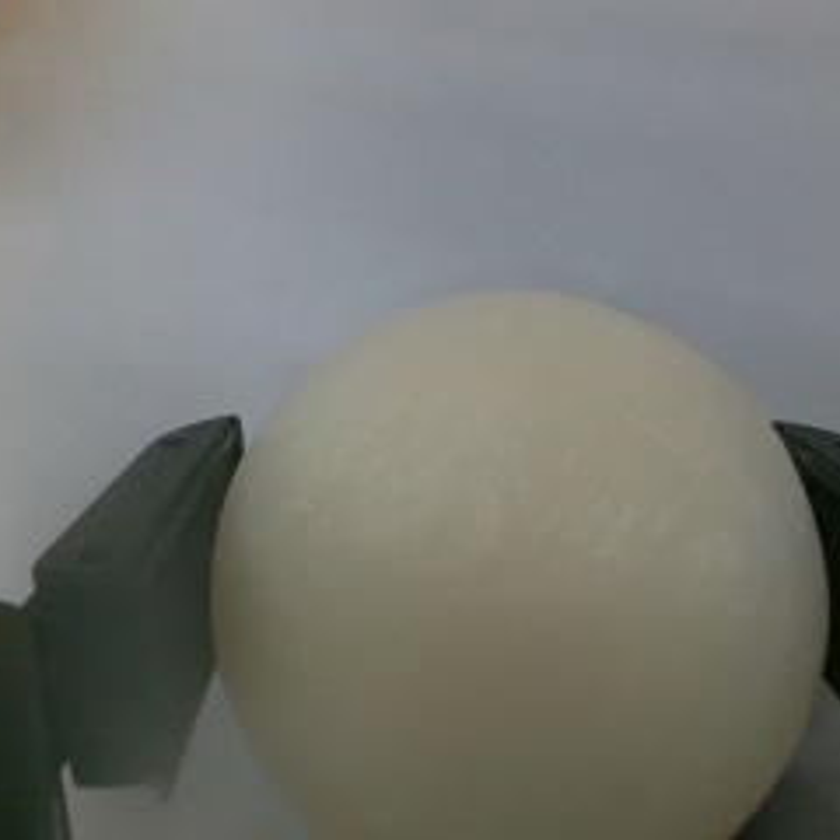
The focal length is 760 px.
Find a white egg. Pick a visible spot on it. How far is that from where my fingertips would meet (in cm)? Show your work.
Where the fingertips would meet: pixel (493, 463), depth: about 11.2 cm
White egg: pixel (519, 572), depth: about 7.0 cm
Forward = object depth - fingertip depth = 7.0 - 11.2 = -4.2 cm
Right of the fingertips: about -0.1 cm
Down from the fingertips: about 0.7 cm
Straight-line distance = sqrt(forward^2 + right^2 + down^2) = sqrt((-4.2)^2 + (-0.1)^2 + 0.7^2) = 4.3 cm
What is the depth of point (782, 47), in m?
0.133
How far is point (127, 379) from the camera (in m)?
0.129
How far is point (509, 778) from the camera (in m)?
0.069
